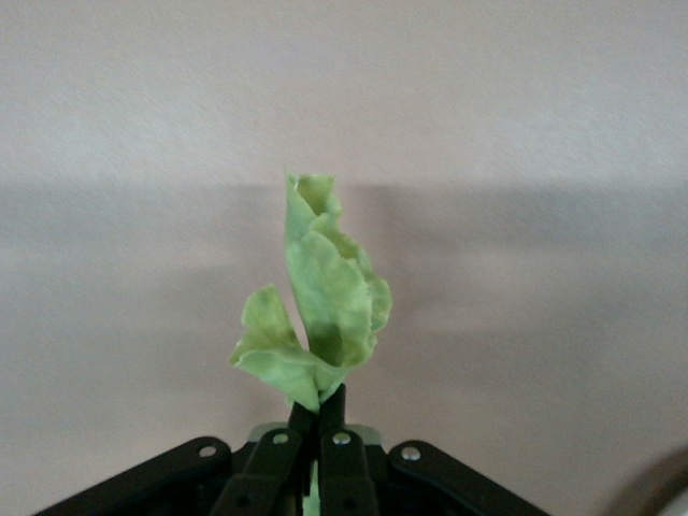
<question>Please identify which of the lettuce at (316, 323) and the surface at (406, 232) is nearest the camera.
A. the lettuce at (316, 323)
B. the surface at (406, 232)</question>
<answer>A</answer>
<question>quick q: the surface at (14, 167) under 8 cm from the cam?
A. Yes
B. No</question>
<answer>B</answer>
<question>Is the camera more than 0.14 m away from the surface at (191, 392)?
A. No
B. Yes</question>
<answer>B</answer>
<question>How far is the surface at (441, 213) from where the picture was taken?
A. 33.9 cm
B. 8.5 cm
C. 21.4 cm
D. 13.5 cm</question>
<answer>C</answer>
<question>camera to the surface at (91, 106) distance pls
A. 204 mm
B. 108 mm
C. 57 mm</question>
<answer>A</answer>
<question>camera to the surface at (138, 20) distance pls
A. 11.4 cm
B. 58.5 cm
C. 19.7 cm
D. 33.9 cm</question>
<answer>C</answer>
